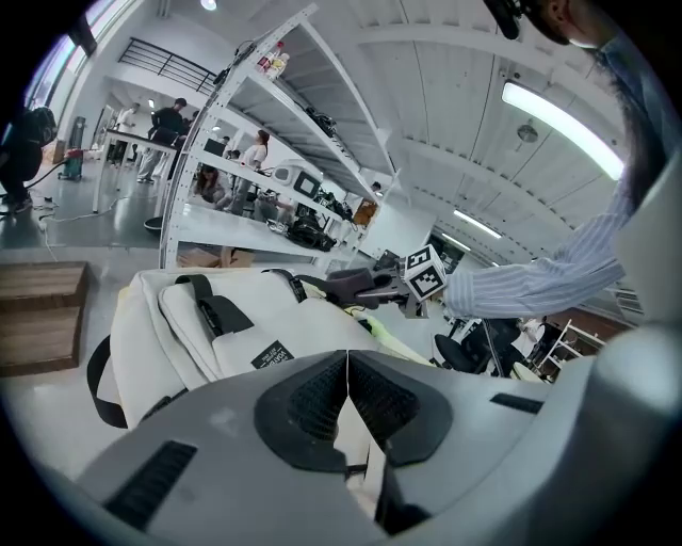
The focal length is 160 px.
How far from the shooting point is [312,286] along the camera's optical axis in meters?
0.35

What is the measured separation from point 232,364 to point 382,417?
0.13 metres

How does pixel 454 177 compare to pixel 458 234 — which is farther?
pixel 458 234

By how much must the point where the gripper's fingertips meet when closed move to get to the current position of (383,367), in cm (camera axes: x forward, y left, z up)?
(-3.0, -1.3, 0.2)

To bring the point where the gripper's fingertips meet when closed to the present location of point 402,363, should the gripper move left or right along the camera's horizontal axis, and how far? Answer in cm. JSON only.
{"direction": "right", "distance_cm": 2.6}

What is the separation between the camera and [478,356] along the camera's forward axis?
124.8cm

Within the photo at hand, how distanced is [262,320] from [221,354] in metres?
0.07

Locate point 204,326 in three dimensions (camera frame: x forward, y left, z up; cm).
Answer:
(13.3, 14.8, -5.7)

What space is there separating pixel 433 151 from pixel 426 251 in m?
3.10

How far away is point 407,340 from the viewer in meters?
2.36

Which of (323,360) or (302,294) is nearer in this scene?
(323,360)

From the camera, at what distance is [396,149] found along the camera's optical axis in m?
2.55

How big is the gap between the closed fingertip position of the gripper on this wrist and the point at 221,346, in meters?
0.13

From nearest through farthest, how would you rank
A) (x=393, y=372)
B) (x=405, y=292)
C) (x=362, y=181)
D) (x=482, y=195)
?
(x=393, y=372), (x=405, y=292), (x=362, y=181), (x=482, y=195)

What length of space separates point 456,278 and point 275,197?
8.154 feet

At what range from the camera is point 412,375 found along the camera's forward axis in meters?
0.07

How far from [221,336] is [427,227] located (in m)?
5.25

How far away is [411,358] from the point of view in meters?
0.43

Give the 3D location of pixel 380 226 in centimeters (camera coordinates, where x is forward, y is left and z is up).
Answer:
(484.2, -112.5, 143.0)

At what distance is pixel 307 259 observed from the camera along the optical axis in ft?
8.12

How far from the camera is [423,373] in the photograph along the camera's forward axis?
0.226ft

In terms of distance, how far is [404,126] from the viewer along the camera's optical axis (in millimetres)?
2028

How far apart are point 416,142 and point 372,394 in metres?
3.45

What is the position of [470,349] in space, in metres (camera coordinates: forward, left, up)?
(1.437, -1.407, -0.860)

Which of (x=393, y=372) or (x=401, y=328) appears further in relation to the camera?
(x=401, y=328)

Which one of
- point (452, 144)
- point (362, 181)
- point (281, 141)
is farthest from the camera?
point (452, 144)

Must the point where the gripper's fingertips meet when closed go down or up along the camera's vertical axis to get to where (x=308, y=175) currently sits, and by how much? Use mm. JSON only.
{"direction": "up", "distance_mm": 766}
